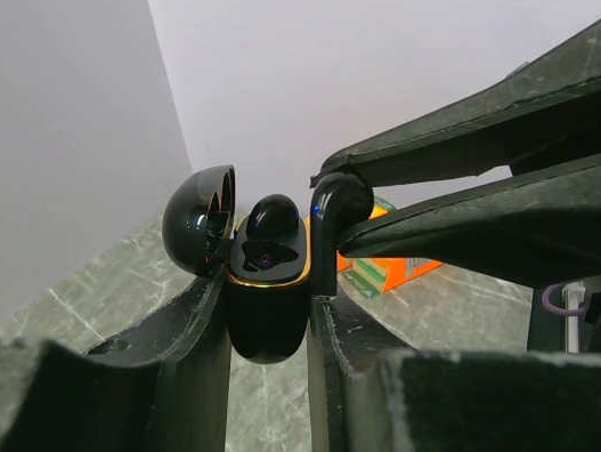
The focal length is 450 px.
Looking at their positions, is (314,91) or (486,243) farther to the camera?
(314,91)

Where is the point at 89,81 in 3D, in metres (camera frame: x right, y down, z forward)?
(-0.357, -0.244, 0.739)

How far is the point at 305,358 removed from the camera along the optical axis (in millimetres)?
520

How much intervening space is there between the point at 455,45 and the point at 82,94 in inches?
23.38

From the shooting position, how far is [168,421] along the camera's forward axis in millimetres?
61

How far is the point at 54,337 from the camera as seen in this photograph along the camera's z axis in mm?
623

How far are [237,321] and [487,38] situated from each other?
613 millimetres

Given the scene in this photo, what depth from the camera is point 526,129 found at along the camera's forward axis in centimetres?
10.7

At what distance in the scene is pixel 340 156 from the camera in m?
0.110

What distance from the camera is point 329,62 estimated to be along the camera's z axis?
28.03 inches

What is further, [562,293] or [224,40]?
[224,40]

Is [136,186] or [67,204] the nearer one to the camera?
[67,204]

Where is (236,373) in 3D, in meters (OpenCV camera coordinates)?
(-0.073, 0.169, 0.515)

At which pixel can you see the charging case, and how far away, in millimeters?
[268, 306], 114 millimeters

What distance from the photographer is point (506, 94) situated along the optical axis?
101 mm

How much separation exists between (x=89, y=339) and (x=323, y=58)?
54.6 cm

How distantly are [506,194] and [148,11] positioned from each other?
2.895 feet

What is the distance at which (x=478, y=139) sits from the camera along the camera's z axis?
0.107 meters
